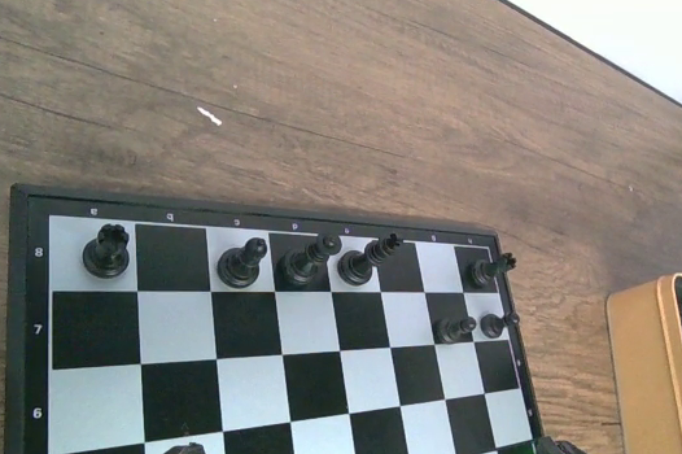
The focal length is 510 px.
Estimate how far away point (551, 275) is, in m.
0.402
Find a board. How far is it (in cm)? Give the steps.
Pixel: (368, 446)
Endpoints: (6, 387), (534, 399)
Apparent size = √((534 − 6)² + (399 − 387)²) = 528 px
Physical size ≈ 27.9 cm
Distance from the camera = focal length × physical size ÷ apparent size = 510 × 27.9 ÷ 528 = 26.9 cm
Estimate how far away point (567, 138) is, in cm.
48.0
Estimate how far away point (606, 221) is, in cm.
47.1
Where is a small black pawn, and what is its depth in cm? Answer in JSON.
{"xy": [357, 263], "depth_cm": 26.7}
